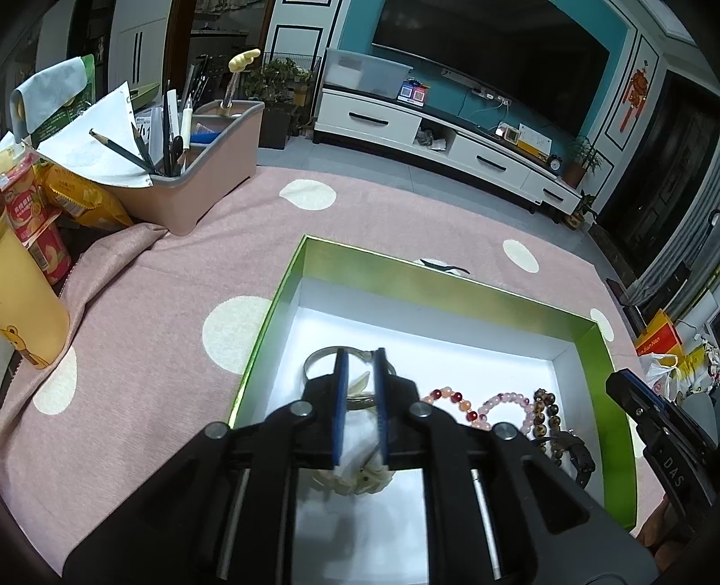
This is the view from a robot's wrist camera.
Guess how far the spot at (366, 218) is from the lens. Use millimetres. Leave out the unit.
326
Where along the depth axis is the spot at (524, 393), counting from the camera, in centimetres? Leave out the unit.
20.8
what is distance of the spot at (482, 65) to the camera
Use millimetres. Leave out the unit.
1245
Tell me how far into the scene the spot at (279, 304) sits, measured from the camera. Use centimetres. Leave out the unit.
13.7
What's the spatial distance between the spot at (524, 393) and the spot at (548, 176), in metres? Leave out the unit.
1.977
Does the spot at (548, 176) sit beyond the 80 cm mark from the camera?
Yes
